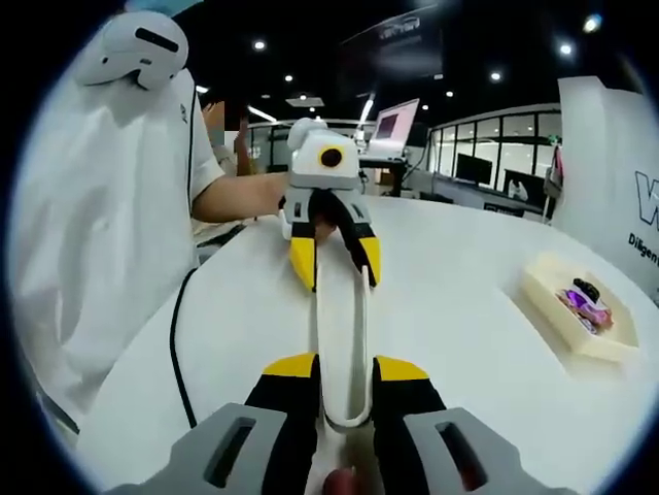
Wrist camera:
**Question:** Work out whether the surface at x=487, y=377 or the surface at x=217, y=189 is the more distant one.
**Answer:** the surface at x=217, y=189

**Question:** Work out whether the surface at x=477, y=158 or the surface at x=452, y=119 is the more distant one.
**Answer:** the surface at x=452, y=119

**Question:** Work out whether the surface at x=521, y=258 or the surface at x=165, y=318 is the more distant one.
**Answer:** the surface at x=521, y=258

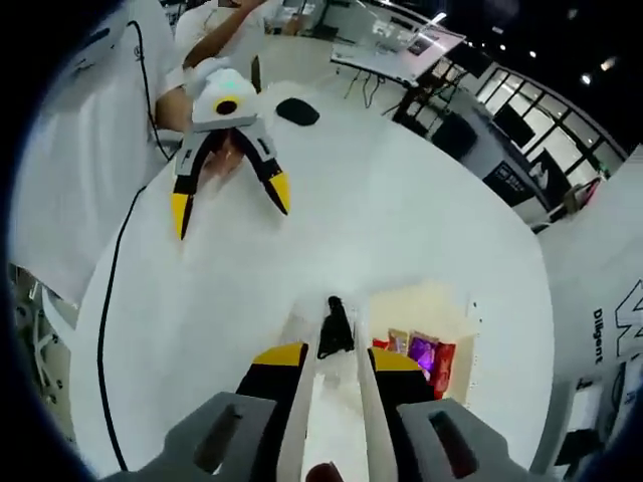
**Question:** Work out whether the surface at x=304, y=280 or the surface at x=244, y=318 is the more distant one.
**Answer:** the surface at x=304, y=280

**Question:** Work out whether the surface at x=197, y=228 or the surface at x=308, y=171 is the more distant one.
**Answer:** the surface at x=308, y=171

**Question:** Work out whether the surface at x=203, y=327 or the surface at x=412, y=342 is the more distant one.
**Answer:** the surface at x=412, y=342

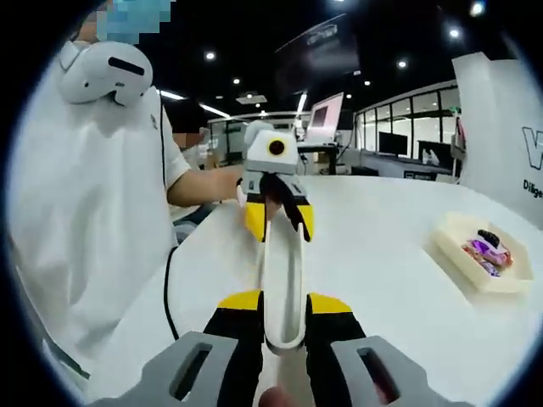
**Question:** Work out whether the surface at x=394, y=140 or the surface at x=160, y=264 is the more distant one.
**Answer:** the surface at x=394, y=140

**Question:** Work out whether the surface at x=237, y=241 or the surface at x=293, y=355 is the more distant one.
**Answer:** the surface at x=237, y=241

**Question:** Work out whether the surface at x=203, y=272 or the surface at x=384, y=302 is the more distant one.
**Answer:** the surface at x=203, y=272

